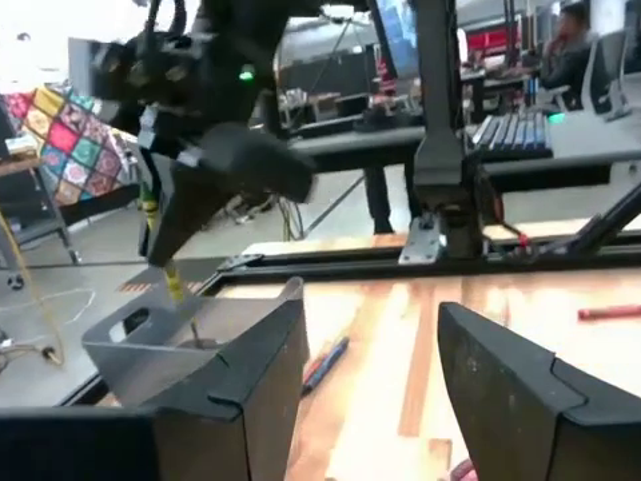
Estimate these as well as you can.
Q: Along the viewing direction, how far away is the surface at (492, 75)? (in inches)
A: It's roughly 136.2 inches from the lens.
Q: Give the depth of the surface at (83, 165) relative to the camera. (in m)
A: Maybe 5.239 meters.
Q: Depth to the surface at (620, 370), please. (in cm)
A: Depth: 34.4 centimeters.
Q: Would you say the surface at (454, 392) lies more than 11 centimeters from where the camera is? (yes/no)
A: No
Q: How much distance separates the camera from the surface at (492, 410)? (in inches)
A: I'd estimate 3.0 inches.
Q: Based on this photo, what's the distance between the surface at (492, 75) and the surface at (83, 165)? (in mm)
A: About 4605 millimeters, straight-line.
